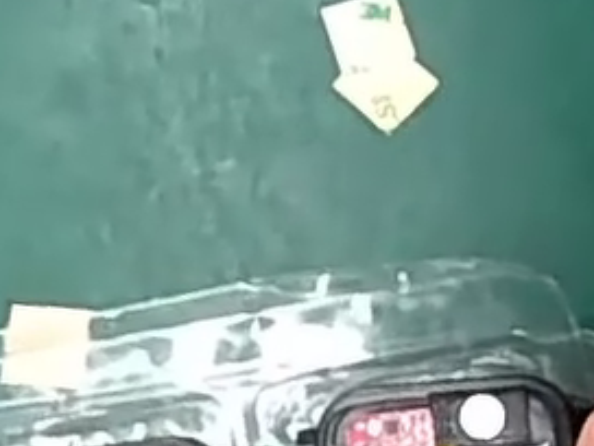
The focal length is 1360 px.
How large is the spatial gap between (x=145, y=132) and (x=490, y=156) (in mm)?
68

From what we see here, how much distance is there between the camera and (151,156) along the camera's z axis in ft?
0.890

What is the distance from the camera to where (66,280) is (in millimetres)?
265

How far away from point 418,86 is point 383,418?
0.076 meters

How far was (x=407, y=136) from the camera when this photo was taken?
0.270 m

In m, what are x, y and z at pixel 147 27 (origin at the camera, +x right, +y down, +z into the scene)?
(-0.030, -0.039, 0.279)

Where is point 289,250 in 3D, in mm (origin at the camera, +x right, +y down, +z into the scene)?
(-1, 5, 265)

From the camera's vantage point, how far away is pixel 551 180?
0.868ft

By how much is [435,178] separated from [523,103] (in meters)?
0.024

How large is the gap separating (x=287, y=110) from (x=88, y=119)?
3.9 centimetres

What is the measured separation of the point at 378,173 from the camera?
268mm

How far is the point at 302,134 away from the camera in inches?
10.67

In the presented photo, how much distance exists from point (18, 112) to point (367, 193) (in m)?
0.070

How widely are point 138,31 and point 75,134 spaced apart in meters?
0.025

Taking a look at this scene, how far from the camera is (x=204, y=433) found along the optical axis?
235 mm

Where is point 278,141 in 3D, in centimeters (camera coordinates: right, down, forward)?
(-0.4, -1.6, 27.1)

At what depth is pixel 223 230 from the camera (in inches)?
10.50

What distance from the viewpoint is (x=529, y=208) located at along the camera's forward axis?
0.864ft
